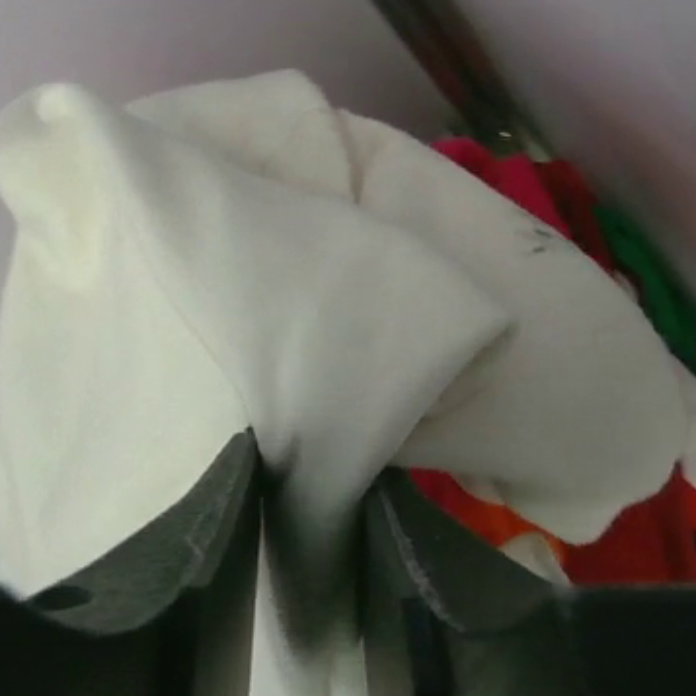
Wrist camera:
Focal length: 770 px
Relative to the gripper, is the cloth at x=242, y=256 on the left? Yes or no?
Yes.
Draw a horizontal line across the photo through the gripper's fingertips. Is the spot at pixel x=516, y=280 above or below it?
Above.
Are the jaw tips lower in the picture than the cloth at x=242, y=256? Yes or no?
Yes.
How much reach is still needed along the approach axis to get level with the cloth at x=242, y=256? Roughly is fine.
34 mm.
